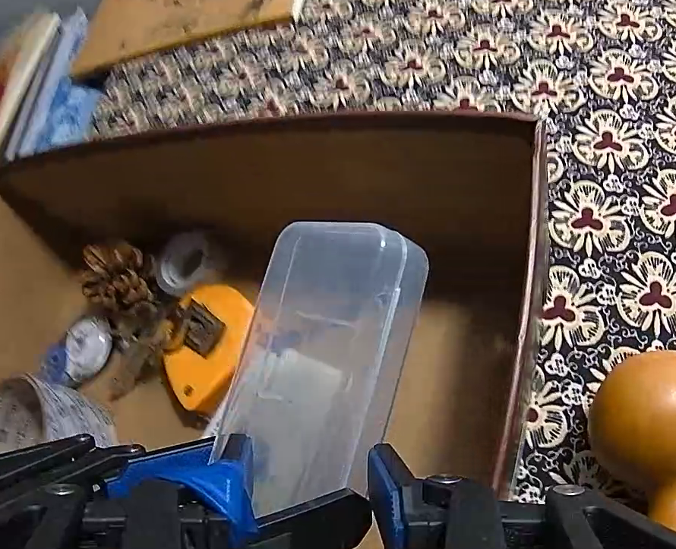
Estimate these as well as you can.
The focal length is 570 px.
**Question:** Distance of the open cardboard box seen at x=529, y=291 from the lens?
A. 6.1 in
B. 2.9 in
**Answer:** A

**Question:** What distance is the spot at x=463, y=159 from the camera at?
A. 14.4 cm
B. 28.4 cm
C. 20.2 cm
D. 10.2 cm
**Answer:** C

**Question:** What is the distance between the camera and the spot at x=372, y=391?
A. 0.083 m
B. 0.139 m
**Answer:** B

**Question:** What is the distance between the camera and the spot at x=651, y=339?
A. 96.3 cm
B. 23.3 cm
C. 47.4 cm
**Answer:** B

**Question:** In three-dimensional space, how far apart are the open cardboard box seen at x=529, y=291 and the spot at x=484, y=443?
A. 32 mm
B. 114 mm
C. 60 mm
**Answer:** B

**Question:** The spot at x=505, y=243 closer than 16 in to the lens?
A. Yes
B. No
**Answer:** A

